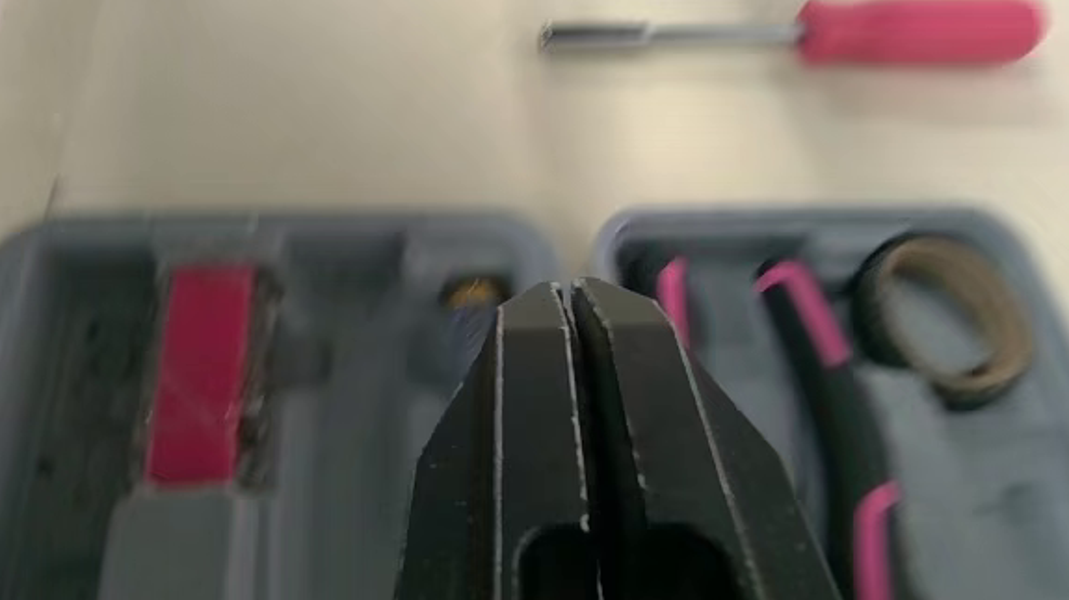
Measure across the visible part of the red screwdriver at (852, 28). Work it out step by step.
True size ~ 16.6 cm
Edge pixels: (543, 28), (1043, 28)
Apparent size = 1043 - 543 = 500 px
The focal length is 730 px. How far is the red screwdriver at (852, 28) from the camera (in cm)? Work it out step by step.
Distance from the camera = focal length * true size / apparent size = 730 * 16.6 / 500 = 24.2 cm
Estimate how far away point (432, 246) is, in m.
0.17
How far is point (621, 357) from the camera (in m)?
0.07
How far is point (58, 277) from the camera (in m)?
0.16
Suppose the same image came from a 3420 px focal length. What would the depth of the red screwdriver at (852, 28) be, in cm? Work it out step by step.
Distance from the camera = focal length * true size / apparent size = 3420 * 16.6 / 500 = 113.5 cm
